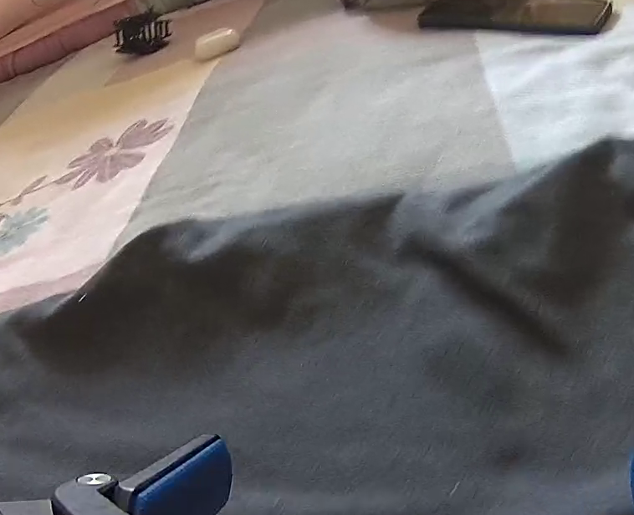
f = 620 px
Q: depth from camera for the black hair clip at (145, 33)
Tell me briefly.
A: The black hair clip at (145, 33) is at a depth of 29.2 inches.
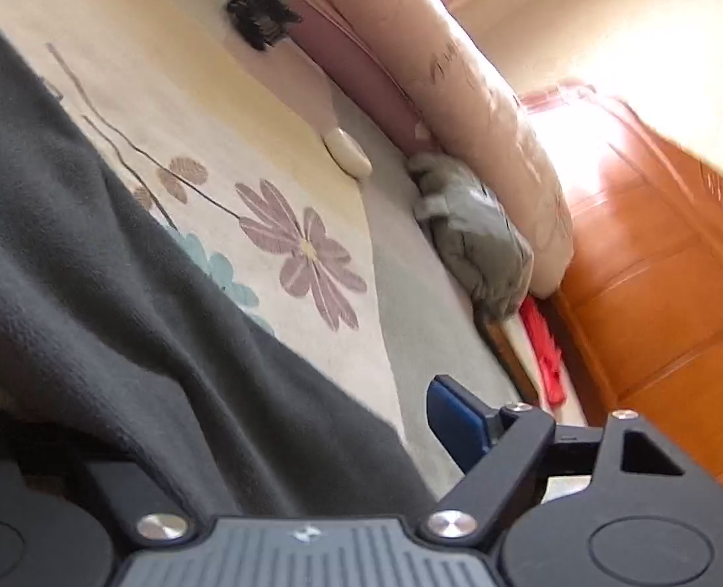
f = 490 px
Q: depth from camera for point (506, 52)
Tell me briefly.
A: Point (506, 52) is at a depth of 79.8 inches.
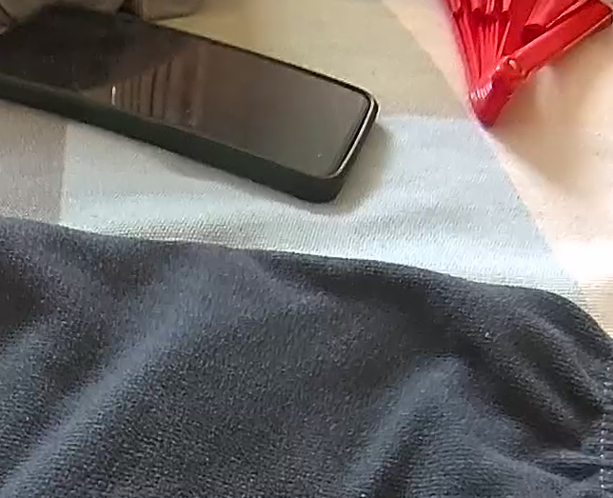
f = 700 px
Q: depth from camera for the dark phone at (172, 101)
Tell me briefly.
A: The dark phone at (172, 101) is at a depth of 10.2 inches.
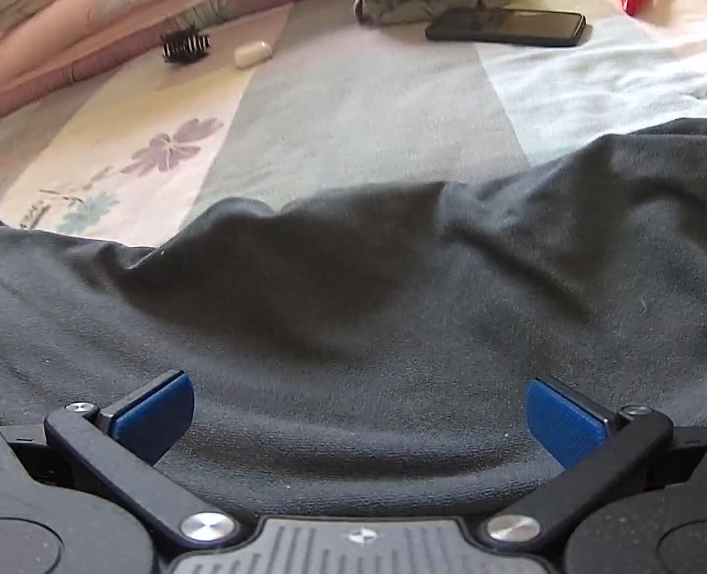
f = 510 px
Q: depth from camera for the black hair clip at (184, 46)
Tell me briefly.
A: The black hair clip at (184, 46) is at a depth of 27.0 inches.
